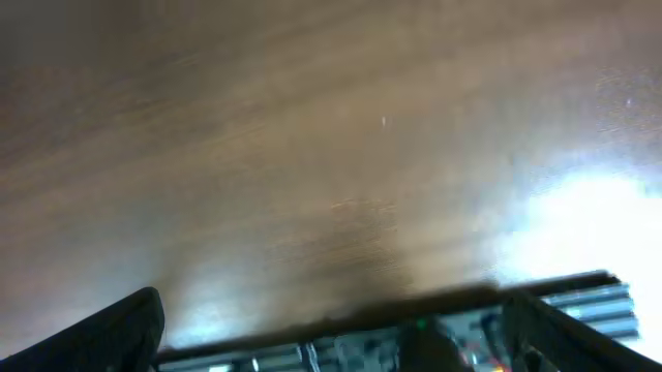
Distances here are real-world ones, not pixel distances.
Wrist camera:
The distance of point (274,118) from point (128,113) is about 7.7 inches.
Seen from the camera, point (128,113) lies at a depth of 16.6 inches.
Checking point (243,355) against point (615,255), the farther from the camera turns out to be point (243,355).
